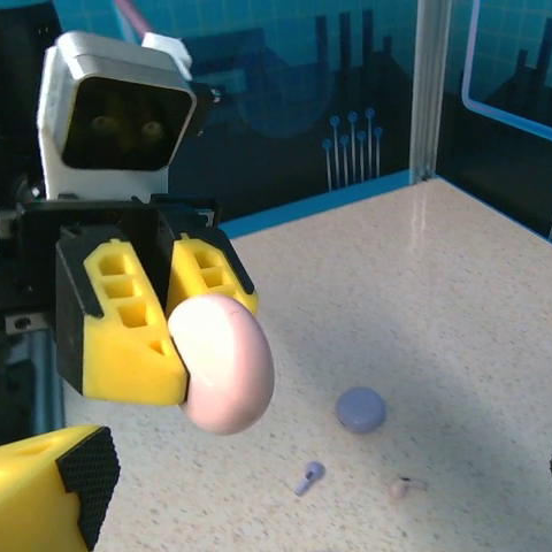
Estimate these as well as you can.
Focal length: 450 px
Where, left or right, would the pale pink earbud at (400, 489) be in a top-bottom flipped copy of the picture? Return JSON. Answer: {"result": "right"}
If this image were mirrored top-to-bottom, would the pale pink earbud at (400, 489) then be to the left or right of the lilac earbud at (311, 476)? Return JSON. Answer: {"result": "right"}
